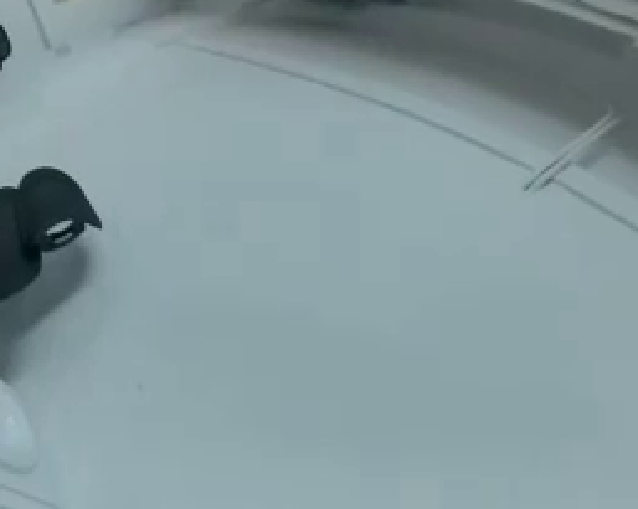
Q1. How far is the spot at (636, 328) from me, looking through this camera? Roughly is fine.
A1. 23 inches.

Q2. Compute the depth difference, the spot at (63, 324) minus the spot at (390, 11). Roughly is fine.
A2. -61 inches.

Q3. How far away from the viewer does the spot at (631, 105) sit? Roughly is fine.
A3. 57 inches.

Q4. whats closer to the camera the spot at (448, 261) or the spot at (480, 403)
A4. The spot at (480, 403).

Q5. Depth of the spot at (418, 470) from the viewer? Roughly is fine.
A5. 19 inches.

